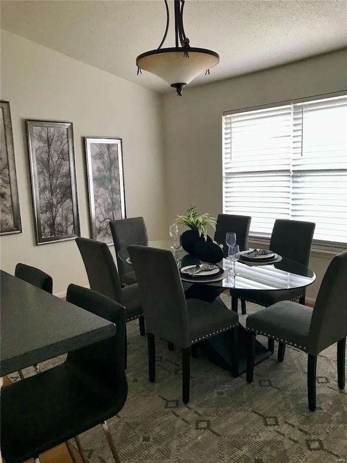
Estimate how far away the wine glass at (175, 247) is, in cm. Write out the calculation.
Endpoints: (173, 223), (178, 266)
Actual size ~ 33.0 cm
Apparent size = sqrt((178 - 173)**2 + (266 - 223)**2) = 43 px
Focal length ~ 370 px
Distance = focal length * actual size / apparent size = 370 * 33.0 / 43 = 284.0 cm
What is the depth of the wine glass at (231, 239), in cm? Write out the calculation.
Endpoints: (231, 232), (231, 247)
Actual size ~ 10.9 cm
Apparent size = 247 - 232 = 15 px
Distance = focal length * actual size / apparent size = 370 * 10.9 / 15 = 268.9 cm
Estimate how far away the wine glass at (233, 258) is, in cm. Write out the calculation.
Endpoints: (235, 244), (235, 277)
Actual size ~ 22.6 cm
Apparent size = 277 - 244 = 33 px
Distance = focal length * actual size / apparent size = 370 * 22.6 / 33 = 253.4 cm
